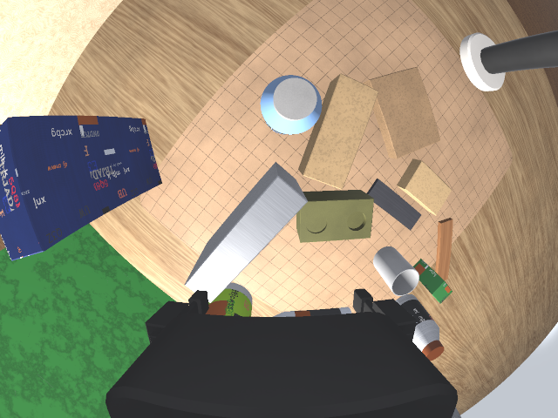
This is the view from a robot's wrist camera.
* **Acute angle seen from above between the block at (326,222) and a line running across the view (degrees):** 2
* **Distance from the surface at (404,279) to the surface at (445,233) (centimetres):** 10
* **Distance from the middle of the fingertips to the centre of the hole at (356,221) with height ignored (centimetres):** 9
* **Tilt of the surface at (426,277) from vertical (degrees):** 0
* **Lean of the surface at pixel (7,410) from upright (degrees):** 0
